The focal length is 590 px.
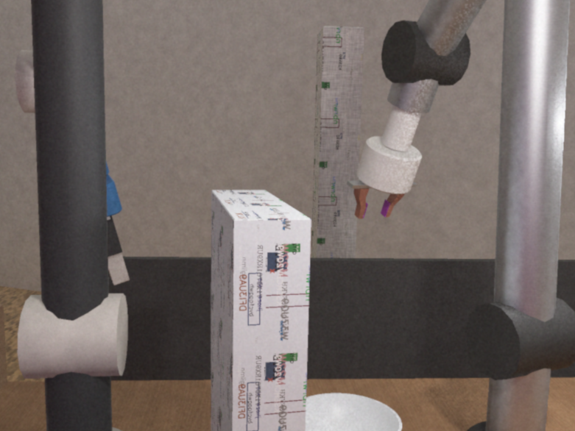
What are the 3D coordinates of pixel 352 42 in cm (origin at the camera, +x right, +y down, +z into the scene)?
(18.7, -50.0, 170.3)

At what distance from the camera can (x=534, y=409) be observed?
60.1 centimetres

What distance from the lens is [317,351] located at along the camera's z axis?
110.1 centimetres

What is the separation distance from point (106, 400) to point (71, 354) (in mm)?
72

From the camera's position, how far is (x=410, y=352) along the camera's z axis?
1.113 metres

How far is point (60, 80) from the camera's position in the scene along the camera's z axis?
52.5 cm

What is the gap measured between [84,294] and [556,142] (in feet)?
1.559

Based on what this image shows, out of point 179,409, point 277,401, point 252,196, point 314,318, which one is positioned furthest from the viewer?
point 314,318

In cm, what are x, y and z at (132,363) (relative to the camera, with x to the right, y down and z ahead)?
(-28.4, 27.2, 108.2)

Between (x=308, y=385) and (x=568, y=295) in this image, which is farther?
(x=568, y=295)

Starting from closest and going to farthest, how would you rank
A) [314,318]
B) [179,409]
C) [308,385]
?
[179,409] → [308,385] → [314,318]

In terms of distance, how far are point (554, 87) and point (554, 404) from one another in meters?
0.460

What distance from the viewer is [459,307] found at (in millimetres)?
1106

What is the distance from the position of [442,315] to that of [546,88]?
62.5cm

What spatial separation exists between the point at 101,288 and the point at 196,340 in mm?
537

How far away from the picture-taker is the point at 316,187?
1.804 metres

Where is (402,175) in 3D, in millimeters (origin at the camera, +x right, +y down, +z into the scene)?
(158, -55, 809)

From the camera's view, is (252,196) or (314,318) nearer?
(252,196)

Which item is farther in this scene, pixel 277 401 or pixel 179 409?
pixel 179 409

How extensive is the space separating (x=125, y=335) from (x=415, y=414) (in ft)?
1.281

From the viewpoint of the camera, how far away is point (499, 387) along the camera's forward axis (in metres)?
0.613

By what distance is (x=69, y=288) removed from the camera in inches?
21.63

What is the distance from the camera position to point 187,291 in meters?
1.069
